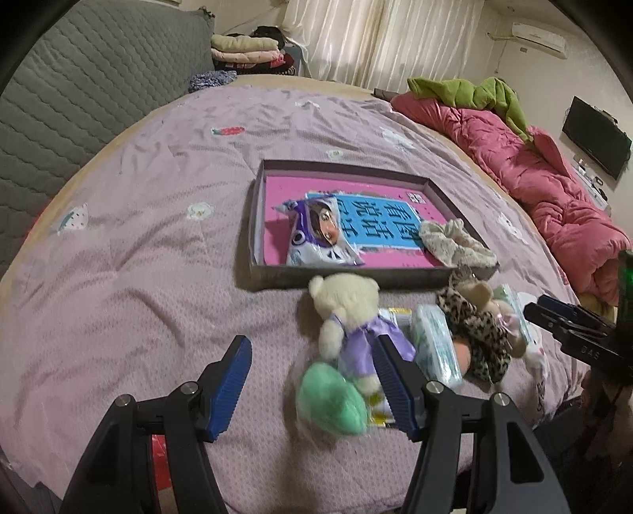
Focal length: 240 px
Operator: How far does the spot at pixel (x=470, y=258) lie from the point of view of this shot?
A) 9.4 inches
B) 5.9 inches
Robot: A
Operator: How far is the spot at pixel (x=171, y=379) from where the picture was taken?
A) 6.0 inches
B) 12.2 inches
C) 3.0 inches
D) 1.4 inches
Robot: A
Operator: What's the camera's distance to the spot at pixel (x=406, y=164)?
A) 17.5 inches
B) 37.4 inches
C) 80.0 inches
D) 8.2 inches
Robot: A
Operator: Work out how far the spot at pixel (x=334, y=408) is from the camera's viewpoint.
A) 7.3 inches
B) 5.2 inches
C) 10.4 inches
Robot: B
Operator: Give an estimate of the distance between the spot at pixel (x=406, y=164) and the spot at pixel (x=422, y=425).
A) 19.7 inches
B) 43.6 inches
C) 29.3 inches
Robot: A
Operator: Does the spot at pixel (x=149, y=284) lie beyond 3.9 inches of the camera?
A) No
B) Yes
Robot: B
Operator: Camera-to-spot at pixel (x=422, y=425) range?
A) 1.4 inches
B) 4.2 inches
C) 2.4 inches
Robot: C
